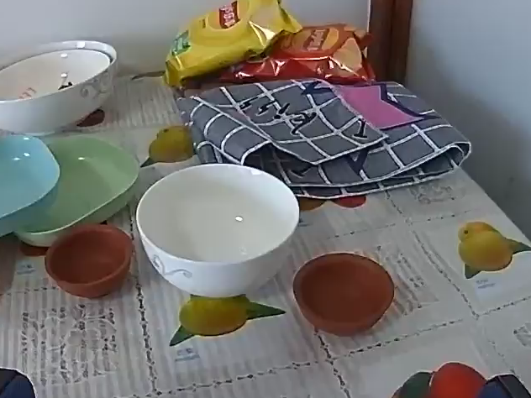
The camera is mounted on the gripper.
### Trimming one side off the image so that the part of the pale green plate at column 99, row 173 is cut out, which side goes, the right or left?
left

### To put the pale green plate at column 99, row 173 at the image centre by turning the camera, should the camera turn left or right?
left

